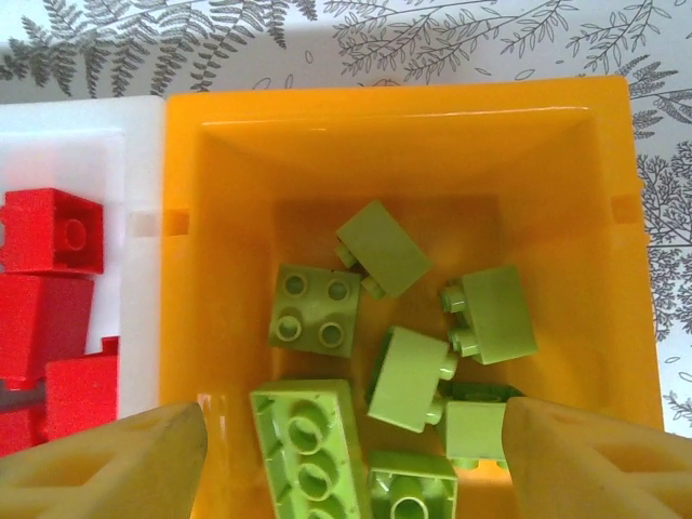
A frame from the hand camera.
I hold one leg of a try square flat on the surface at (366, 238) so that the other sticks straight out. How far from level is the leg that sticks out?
89 deg
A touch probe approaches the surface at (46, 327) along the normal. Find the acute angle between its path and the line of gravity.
89 deg
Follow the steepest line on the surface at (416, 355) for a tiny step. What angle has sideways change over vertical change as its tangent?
83 deg
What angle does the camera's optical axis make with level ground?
83 deg
